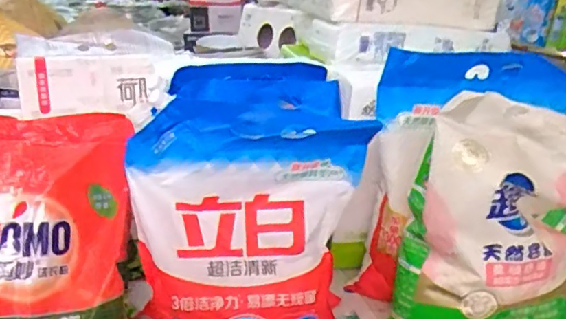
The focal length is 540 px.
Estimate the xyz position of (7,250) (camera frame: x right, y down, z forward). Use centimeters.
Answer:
(-32.7, 10.8, 61.8)

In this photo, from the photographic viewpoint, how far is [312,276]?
2.239ft

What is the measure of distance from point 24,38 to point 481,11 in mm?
843

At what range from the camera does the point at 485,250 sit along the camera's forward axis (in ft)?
2.242

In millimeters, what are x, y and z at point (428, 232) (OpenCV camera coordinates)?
(190, 96, 709)

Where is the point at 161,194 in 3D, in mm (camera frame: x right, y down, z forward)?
(-155, 44, 680)

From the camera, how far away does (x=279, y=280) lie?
26.62 inches

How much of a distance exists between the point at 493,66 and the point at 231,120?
16.00 inches

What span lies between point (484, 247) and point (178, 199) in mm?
390

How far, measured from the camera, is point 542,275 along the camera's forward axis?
70.9 centimetres

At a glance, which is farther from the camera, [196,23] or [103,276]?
[196,23]

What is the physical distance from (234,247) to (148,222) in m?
0.115

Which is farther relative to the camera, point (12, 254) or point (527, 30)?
point (527, 30)

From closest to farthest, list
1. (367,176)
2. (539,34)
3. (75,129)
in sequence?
1. (75,129)
2. (367,176)
3. (539,34)

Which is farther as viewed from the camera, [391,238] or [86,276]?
[391,238]

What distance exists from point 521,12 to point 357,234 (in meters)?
1.496

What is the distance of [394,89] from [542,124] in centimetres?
19.1

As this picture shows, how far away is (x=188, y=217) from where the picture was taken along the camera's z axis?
26.84 inches

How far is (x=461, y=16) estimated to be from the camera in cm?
105.8

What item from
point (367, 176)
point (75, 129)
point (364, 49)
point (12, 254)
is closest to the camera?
point (12, 254)

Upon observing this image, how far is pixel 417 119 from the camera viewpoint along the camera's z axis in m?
0.785

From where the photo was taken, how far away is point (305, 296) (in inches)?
26.83

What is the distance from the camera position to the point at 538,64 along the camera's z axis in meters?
0.816
